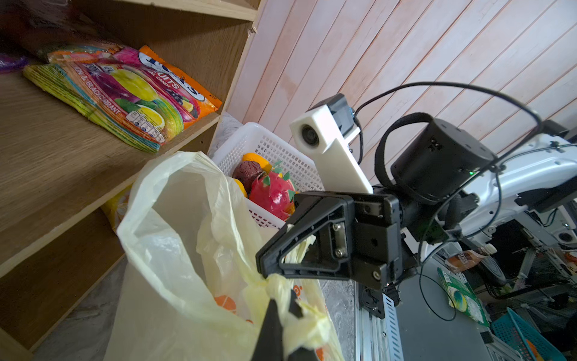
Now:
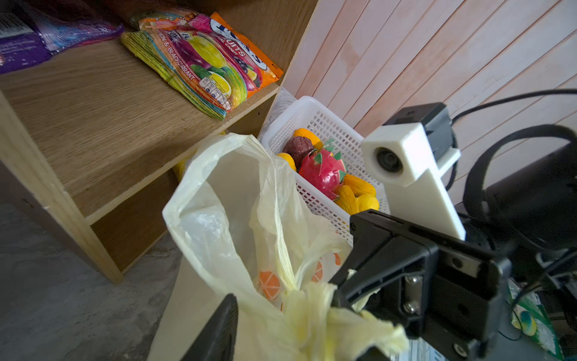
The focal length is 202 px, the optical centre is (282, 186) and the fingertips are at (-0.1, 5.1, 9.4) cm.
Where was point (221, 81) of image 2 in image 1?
[152, 114]
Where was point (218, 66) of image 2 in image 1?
[148, 99]
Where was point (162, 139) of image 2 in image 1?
[79, 181]
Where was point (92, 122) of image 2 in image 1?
out of view
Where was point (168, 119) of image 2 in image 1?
[88, 158]
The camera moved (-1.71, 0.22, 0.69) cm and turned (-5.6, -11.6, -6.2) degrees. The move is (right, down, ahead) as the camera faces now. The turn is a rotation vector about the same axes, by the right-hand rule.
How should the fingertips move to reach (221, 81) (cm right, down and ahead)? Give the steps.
Match in image 1: (152, 114)
Lens distortion: small
Corrected for the turn = (152, 114) rotated by (5.6, 11.6, 6.2) degrees = (209, 88)
Parallax in x = 209 - 221 = -12 px
Pixels from centre = 209 - 282 = -73 px
Depth = (focal length × move right - pixels from centre × move ahead) / parallax = (202 × (-1.71) - (-73) × 0.69) / (-12) = (-345.42 - (-50.37)) / (-12) = -295.05 / (-12) = 24.6 cm
Right of the camera ≈ -7.5 cm
Down from the camera ≈ -12.0 cm
From the fingertips = (right, down, depth) - fingertips = (-7.5, -12.0, 24.6) - (-0.1, 5.1, 9.4) = (-7.4, -17.1, 15.2) cm
Between the fingers? no
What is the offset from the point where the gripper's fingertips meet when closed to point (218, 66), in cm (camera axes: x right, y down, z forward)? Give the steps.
Match in image 1: (148, 99)
Lens distortion: small
Corrected for the turn = (148, 99) rotated by (5.6, 11.6, 6.2) degrees = (206, 73)
Parallax in x = 206 - 218 = -12 px
Pixels from centre = 206 - 282 = -76 px
Depth = (focal length × move right - pixels from centre × move ahead) / parallax = (202 × (-1.71) - (-76) × 0.69) / (-12) = (-345.42 - (-52.44)) / (-12) = -292.98 / (-12) = 24.4 cm
Right of the camera ≈ -7.7 cm
Down from the camera ≈ -13.5 cm
From the fingertips = (right, down, depth) - fingertips = (-7.7, -13.5, 24.4) - (-0.1, 5.1, 9.4) = (-7.6, -18.6, 15.0) cm
Between the fingers? no
